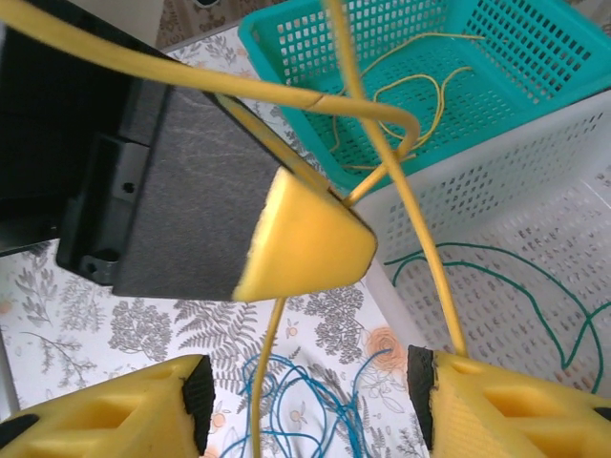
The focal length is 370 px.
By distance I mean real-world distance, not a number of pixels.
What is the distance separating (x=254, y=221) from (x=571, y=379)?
37.6cm

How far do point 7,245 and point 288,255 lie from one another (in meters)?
0.07

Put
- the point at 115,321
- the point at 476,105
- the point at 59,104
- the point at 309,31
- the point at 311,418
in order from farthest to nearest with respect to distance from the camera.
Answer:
the point at 476,105, the point at 309,31, the point at 115,321, the point at 311,418, the point at 59,104

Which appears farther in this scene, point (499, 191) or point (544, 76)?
point (544, 76)

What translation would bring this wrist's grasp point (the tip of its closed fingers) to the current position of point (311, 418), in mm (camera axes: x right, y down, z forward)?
(2, 130, 230)

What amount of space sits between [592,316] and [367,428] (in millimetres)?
238

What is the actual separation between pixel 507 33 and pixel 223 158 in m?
0.53

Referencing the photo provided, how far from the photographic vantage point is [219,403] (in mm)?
329

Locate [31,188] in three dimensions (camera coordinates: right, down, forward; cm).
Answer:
(-6.4, -0.9, 8.5)

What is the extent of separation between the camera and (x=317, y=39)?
462mm

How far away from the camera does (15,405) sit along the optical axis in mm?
328

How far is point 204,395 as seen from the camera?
0.09m

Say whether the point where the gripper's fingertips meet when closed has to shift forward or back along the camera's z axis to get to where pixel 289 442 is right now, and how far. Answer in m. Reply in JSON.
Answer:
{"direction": "forward", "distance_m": 0.222}

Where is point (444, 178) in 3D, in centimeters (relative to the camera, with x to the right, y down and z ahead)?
(11.7, -4.3, 32.1)

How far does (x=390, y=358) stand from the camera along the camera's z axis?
0.35 metres

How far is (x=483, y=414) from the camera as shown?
0.203ft

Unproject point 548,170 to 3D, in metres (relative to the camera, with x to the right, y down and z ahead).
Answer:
(0.257, -0.063, 0.396)

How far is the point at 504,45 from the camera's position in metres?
0.48

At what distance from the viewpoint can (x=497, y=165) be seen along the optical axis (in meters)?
0.35

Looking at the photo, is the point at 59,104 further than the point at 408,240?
No

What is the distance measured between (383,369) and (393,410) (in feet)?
0.12

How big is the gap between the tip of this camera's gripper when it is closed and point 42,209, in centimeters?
8.2

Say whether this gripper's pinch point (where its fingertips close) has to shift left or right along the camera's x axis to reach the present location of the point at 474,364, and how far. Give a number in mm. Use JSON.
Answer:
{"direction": "right", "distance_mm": 35}

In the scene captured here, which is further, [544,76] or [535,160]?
[544,76]

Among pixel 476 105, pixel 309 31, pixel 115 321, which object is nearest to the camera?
pixel 115 321

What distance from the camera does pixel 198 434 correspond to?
0.08 meters
